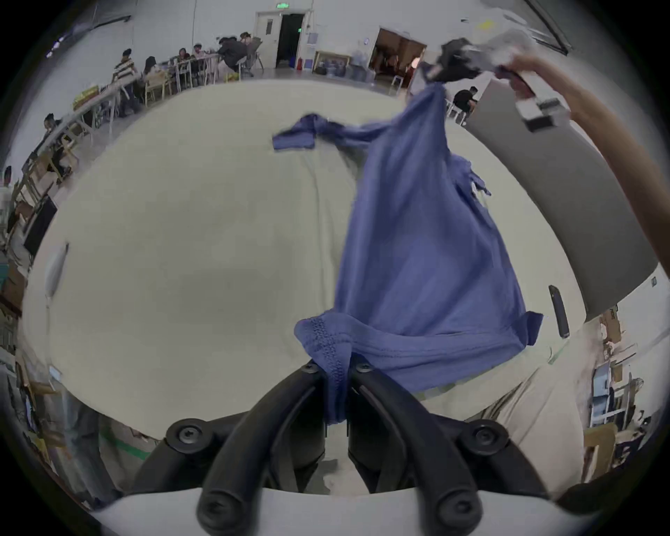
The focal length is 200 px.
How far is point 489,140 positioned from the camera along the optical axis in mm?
853

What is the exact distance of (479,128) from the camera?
2.926 ft
